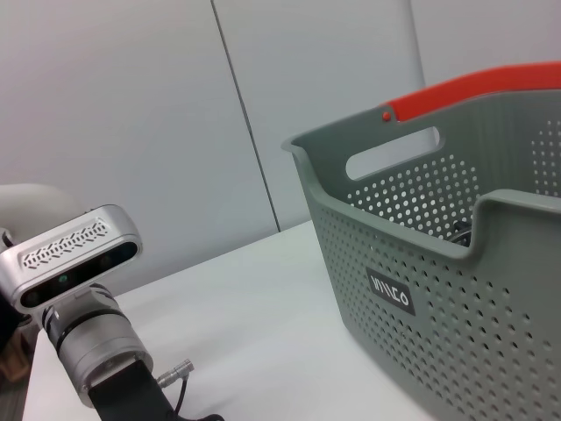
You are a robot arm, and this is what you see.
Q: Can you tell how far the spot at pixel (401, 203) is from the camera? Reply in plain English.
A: That's 22 inches.
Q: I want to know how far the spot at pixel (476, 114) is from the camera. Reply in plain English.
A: The camera is 22 inches from the spot at pixel (476, 114).
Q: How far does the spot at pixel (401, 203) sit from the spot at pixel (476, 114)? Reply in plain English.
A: Roughly 5 inches in a straight line.
